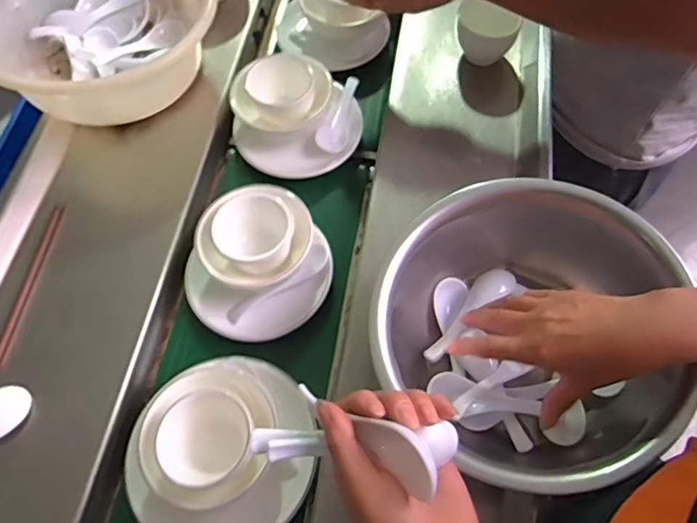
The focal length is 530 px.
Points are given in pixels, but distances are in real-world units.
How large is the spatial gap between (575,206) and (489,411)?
0.19 metres

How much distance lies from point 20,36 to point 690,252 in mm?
1604

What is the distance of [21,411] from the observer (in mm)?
500

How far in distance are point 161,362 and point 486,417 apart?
0.32m

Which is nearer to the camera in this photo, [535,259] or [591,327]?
[591,327]

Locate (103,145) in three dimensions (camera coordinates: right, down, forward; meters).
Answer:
(-0.280, -0.133, 0.637)

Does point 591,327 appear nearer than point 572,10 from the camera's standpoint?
Yes

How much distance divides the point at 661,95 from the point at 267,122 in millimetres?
457

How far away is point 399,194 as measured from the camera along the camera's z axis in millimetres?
578

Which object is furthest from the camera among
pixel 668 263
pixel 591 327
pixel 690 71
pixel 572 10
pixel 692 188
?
pixel 692 188

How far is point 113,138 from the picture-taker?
25.30 inches

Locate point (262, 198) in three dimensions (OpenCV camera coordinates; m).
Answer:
(-0.088, -0.065, 0.561)

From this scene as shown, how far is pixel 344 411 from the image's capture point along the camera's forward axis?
31.4cm

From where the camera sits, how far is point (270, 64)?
0.62 metres

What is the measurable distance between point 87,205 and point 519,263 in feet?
1.53

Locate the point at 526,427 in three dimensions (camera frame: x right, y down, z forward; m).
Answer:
(0.155, 0.145, 0.454)

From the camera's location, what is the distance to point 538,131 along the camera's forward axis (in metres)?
0.60

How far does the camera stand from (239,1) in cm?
74.3

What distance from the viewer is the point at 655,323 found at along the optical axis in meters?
0.35

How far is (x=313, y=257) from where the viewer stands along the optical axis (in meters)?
0.57

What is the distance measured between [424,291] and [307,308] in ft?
0.42

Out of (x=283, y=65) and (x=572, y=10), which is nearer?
(x=572, y=10)

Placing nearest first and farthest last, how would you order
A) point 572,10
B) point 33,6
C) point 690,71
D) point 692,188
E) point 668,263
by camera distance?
1. point 668,263
2. point 572,10
3. point 690,71
4. point 33,6
5. point 692,188
